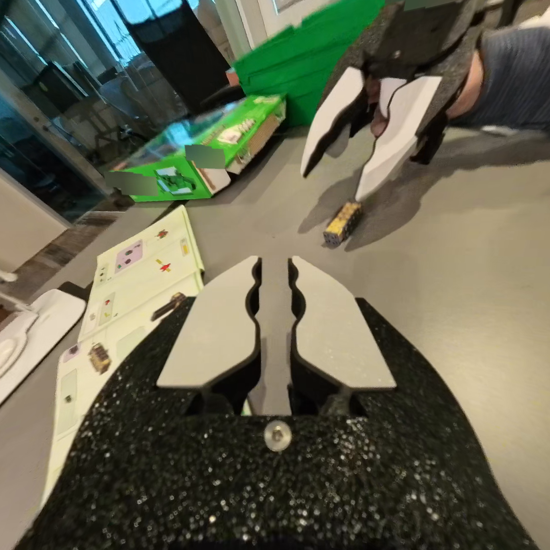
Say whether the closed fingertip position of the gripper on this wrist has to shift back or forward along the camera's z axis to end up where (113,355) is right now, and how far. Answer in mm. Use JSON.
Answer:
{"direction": "forward", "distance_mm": 87}

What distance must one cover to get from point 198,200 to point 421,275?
15.10 inches

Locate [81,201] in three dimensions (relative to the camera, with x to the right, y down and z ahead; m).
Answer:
(-2.794, -1.063, 3.327)

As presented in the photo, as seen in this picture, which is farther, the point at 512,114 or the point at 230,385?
the point at 512,114

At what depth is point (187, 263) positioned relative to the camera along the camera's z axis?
306mm

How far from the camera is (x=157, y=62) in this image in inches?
38.16

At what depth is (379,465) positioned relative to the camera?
0.149 ft

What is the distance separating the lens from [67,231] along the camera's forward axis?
3007mm

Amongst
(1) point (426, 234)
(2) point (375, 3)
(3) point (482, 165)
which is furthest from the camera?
(2) point (375, 3)

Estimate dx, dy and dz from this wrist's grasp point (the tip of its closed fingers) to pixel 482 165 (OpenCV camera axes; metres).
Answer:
(0.206, -0.100, 0.086)

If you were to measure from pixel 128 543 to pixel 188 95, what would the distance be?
137.6 cm

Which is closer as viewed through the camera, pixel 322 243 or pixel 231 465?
pixel 231 465

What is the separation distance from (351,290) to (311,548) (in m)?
0.173

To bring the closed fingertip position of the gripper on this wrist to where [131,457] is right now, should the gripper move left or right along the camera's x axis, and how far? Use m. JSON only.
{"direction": "left", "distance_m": 0.030}

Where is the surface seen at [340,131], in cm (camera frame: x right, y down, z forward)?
(6.1, -13.5, 21.6)

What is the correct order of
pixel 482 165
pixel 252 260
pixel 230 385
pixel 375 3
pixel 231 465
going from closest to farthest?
pixel 231 465 < pixel 230 385 < pixel 252 260 < pixel 482 165 < pixel 375 3

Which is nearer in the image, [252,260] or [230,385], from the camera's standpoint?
[230,385]

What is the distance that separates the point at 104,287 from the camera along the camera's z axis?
343 mm

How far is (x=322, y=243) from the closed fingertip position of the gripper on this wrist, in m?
0.114

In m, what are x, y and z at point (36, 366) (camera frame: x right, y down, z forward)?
(-0.295, 0.114, 0.286)

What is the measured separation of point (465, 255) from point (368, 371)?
0.561 feet

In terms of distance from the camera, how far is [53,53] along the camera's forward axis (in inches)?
148.09

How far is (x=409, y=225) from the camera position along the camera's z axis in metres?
0.217

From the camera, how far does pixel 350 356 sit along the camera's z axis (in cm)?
7.1

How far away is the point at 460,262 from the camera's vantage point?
0.583ft

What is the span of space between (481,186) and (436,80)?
0.357ft

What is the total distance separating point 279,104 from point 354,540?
0.508 meters
